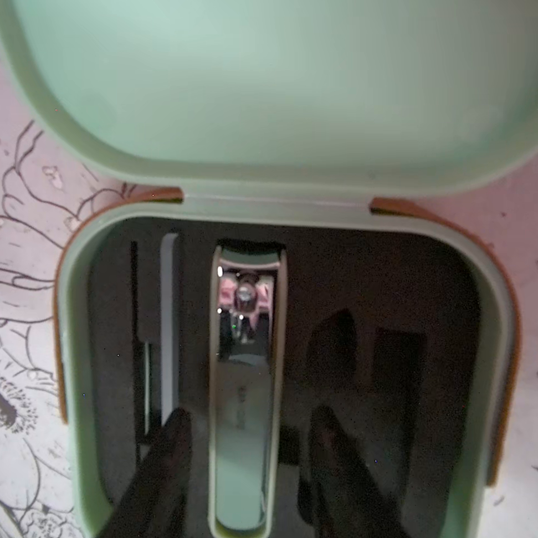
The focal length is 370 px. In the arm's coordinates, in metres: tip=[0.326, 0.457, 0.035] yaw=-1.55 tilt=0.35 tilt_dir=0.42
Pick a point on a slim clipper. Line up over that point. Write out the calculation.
Slim clipper: at (245, 341)
Going straight down, the gripper lands at: (254, 423)
Offset right in the image: about -0.003 m
Offset up in the image: about 0.022 m
Image right, in the arm's axes = (cos(yaw), sin(yaw)) = (cos(-1.55), sin(-1.55)) = (0.021, -1.000)
Image up, in the arm's axes = (-sin(yaw), cos(yaw)) = (1.000, 0.021)
Move = offset right * image right + offset up * image up = -0.003 * (0.021, -1.000) + 0.022 * (1.000, 0.021) = (0.022, 0.003) m
New position = tip + move = (0.326, 0.457) + (0.022, 0.003) = (0.348, 0.460) m
Length of the move = sqrt(0.022^2 + 0.003^2) = 0.022 m
Already lined up (within 0.02 m)? 0.022 >= 0.02, so no
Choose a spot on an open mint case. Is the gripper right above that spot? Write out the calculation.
Open mint case: at (72, 353)
Going straight down, the gripper lands at: (254, 423)
Offset right in the image: about -0.048 m
Offset up in the image: about 0.017 m
Image right, in the arm's axes = (cos(yaw), sin(yaw)) = (cos(-1.55), sin(-1.55)) = (0.021, -1.000)
Image up, in the arm's axes = (-sin(yaw), cos(yaw)) = (1.000, 0.021)
Move = offset right * image right + offset up * image up = -0.048 * (0.021, -1.000) + 0.017 * (1.000, 0.021) = (0.016, 0.048) m
New position = tip + move = (0.326, 0.457) + (0.016, 0.048) = (0.342, 0.505) m
Length of the move = sqrt(0.016^2 + 0.048^2) = 0.051 m
Lined up (within 0.02 m)? 0.051 >= 0.02, so no
